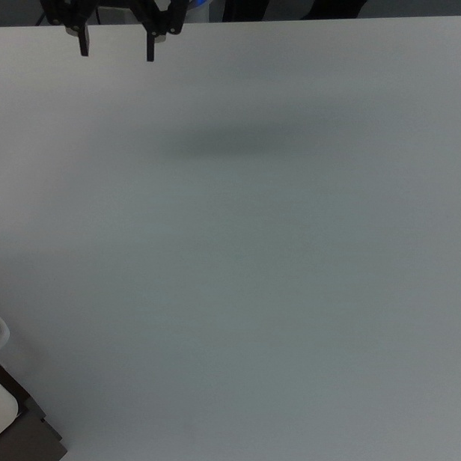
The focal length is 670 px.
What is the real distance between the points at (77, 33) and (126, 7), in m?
0.061
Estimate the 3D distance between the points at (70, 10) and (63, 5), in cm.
0.7
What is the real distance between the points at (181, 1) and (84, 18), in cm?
9.6
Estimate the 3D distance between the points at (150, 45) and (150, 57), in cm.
1.8
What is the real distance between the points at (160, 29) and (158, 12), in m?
0.019
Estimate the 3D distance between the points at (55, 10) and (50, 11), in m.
0.005
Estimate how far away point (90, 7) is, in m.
0.610
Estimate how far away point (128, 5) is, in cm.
60.8
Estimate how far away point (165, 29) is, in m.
0.649
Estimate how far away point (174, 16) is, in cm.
62.7
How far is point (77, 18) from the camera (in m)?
0.630
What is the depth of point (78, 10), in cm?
61.4
